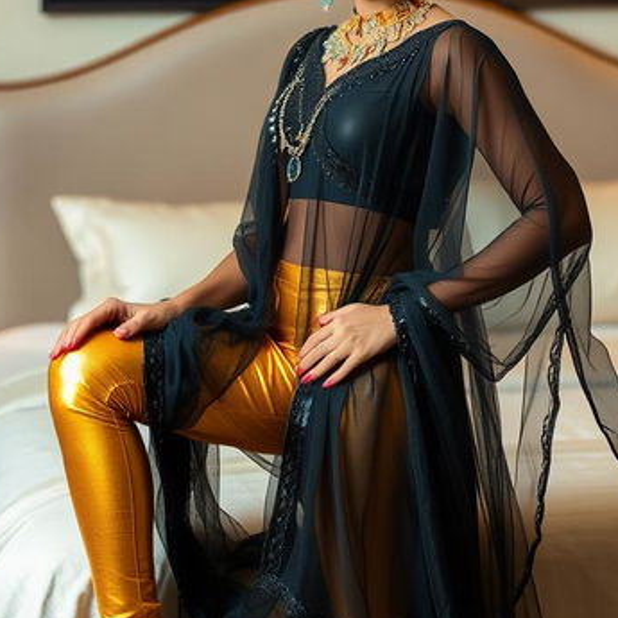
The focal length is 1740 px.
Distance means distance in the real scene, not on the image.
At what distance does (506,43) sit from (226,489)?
203cm

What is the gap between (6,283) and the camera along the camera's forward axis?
4099 mm

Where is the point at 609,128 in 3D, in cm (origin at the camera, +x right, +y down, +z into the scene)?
(75, -45, 431)

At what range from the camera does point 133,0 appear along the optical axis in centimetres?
416

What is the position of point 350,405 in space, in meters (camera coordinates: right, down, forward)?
(0.05, 0.12, 2.17)

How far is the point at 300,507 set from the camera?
7.28 feet

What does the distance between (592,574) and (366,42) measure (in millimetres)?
804

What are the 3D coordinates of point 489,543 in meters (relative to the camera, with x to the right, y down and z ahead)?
(0.24, 0.31, 2.28)

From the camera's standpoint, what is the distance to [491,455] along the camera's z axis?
2.28m

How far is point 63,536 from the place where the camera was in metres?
2.35

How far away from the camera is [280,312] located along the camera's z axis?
91.7 inches

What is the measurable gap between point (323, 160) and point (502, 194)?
0.24 m

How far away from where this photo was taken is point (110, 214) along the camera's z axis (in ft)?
12.9

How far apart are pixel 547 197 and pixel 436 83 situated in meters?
0.21

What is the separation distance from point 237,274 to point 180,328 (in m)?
0.25

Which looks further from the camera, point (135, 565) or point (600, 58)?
point (600, 58)

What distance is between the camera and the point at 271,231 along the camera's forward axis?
2369 mm

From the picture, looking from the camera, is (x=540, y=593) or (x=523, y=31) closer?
(x=540, y=593)

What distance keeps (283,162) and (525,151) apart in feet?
1.22

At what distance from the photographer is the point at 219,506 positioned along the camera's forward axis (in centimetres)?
242

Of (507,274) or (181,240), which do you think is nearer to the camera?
(507,274)
